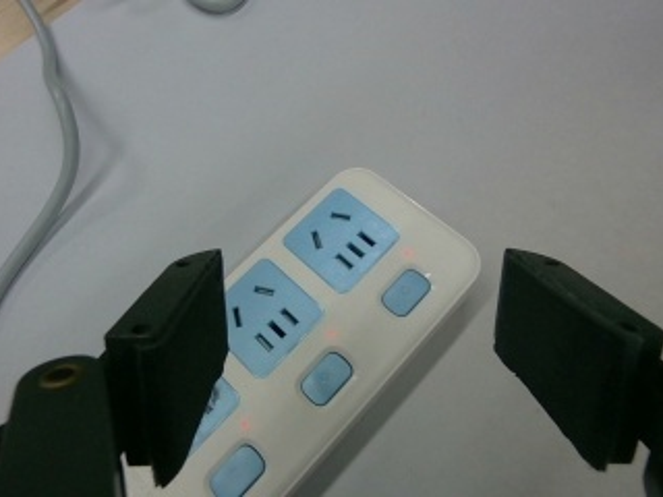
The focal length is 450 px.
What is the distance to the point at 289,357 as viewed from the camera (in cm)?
16.0

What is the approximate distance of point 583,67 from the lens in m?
0.248

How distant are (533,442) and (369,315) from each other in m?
0.080

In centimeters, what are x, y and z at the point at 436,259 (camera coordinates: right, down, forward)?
(4.0, 0.4, 17.1)

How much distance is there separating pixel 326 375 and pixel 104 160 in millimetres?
177

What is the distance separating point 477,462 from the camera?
16.9 centimetres

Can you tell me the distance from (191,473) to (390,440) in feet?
0.244

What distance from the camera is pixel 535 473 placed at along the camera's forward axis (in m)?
0.167

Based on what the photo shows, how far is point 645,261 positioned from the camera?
197mm

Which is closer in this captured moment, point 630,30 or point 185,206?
point 185,206

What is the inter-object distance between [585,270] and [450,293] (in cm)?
7.4

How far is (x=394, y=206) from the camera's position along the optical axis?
18.2cm

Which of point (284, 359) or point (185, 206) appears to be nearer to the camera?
point (284, 359)

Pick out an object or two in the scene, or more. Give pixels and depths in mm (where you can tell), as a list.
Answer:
- strip [342, 311]: 165 mm
- cable [48, 214]

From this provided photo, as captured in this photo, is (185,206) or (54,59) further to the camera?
(54,59)

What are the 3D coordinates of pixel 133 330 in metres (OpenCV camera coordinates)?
(-0.032, 0.013, 0.072)

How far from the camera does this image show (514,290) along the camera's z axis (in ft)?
0.311

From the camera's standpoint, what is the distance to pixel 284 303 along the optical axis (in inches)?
6.62
